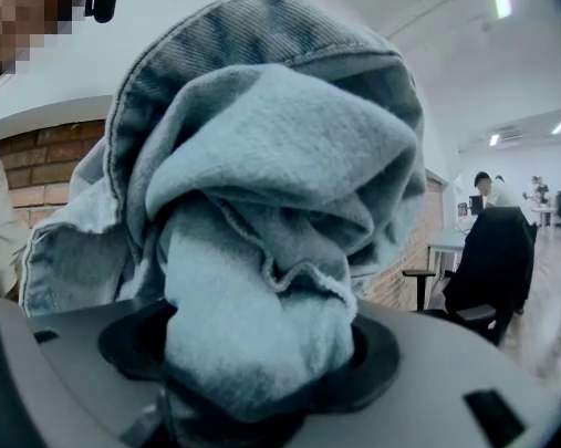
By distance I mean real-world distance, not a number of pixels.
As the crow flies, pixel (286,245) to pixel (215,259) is 3 centimeters.
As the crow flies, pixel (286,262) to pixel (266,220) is 2 centimeters.
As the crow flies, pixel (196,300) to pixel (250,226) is 4 centimeters.
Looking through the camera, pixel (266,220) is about 7 centimeters away.
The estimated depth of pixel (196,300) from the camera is 6 centimeters.
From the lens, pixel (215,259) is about 7 centimeters away.
